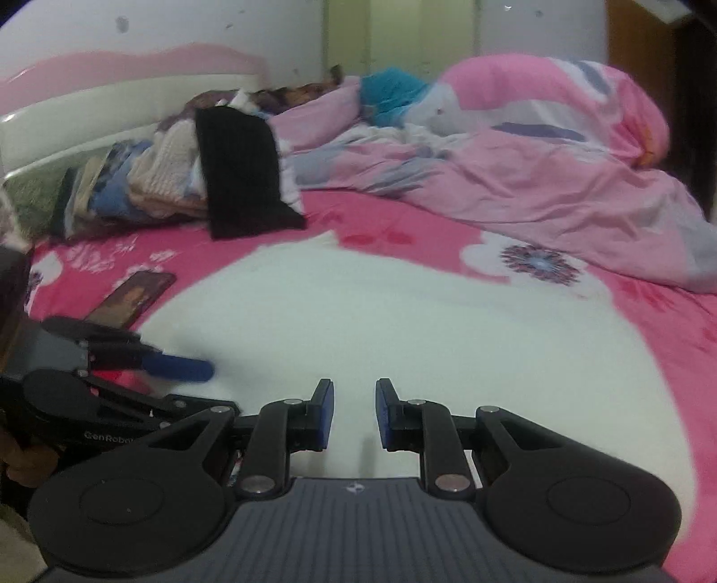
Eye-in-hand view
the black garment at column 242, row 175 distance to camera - 52.4 centimetres
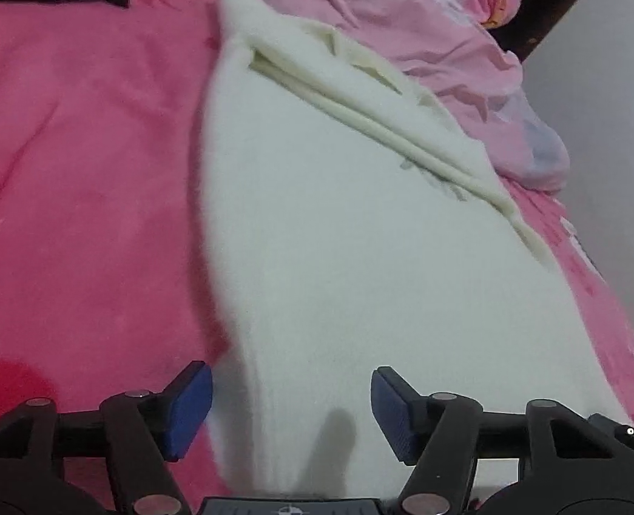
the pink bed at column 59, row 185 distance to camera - 16.7 centimetres
